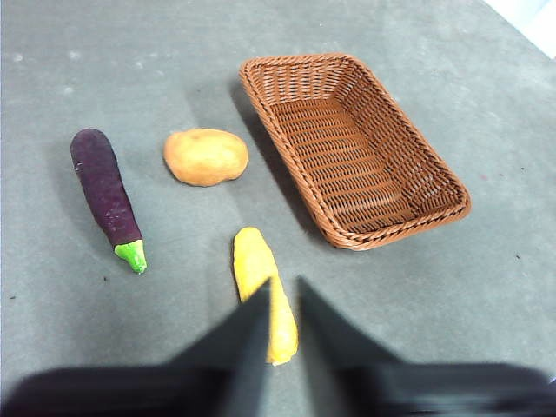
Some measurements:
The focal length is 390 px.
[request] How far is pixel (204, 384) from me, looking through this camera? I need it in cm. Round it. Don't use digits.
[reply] Six centimetres.
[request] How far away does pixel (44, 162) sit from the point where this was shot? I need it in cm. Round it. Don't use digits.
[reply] Forty-two centimetres.
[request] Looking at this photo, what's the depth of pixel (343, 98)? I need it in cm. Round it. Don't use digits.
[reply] Sixty centimetres.
